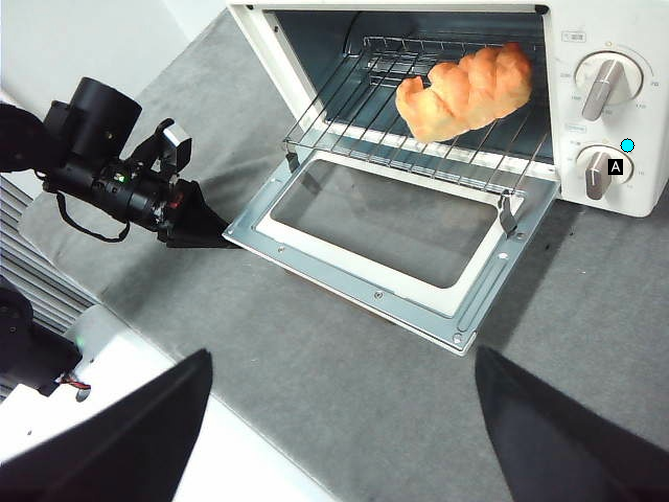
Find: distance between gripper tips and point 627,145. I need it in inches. 10.9 inches.
